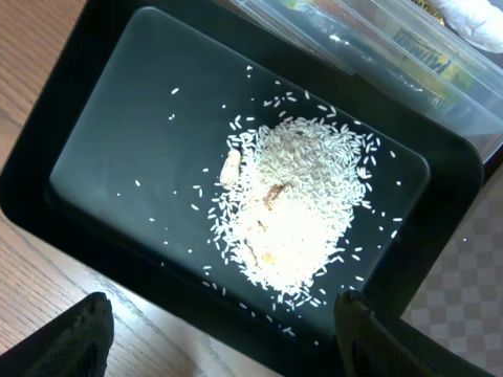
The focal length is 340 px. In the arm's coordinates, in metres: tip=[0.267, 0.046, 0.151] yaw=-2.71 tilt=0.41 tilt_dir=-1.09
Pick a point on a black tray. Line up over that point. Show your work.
Black tray: pixel (74, 199)
Where the gripper would land: (224, 225)
Error right in the image ≈ -0.115 m
Error up in the image ≈ 0.019 m
Image right, in the arm's axes = (cos(yaw), sin(yaw)) = (cos(-2.71), sin(-2.71)) = (-0.908, -0.418)
Image up, in the arm's axes = (-sin(yaw), cos(yaw)) = (0.418, -0.908)
Move = error right × image right + error up × image up = -0.115 × (-0.908, -0.418) + 0.019 × (0.418, -0.908) = (0.112, 0.031) m
Target = tip + move = (0.267, 0.046) + (0.112, 0.031) = (0.379, 0.077) m
Length of the move = √(0.112² + 0.031²) = 0.116 m
Lined up before moving (within 0.02 m)? 0.116 ≥ 0.02, so no
